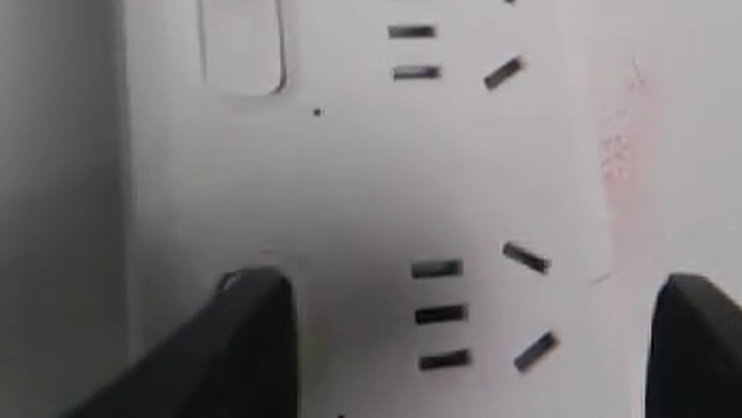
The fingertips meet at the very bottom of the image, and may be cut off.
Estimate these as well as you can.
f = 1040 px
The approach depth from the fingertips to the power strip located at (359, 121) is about 4 centimeters.
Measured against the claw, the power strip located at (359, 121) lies left.
